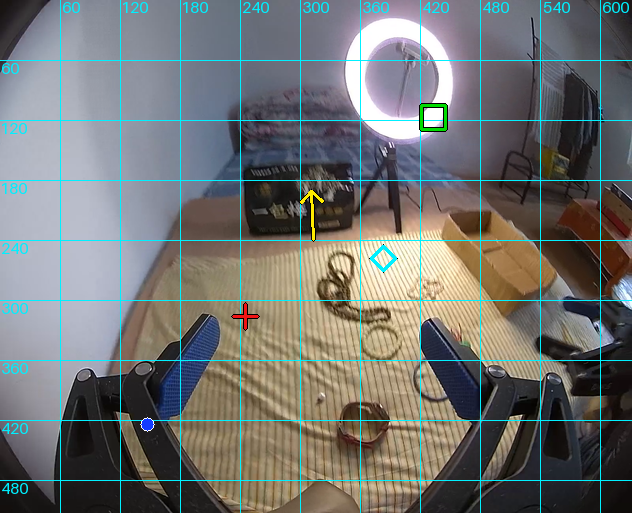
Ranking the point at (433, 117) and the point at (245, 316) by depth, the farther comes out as the point at (433, 117).
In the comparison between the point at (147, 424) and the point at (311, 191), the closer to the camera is the point at (147, 424).
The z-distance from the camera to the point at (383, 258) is 46.4 centimetres.
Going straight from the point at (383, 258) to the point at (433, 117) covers 33.2 centimetres.
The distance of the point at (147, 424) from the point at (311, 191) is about 49.6 centimetres.
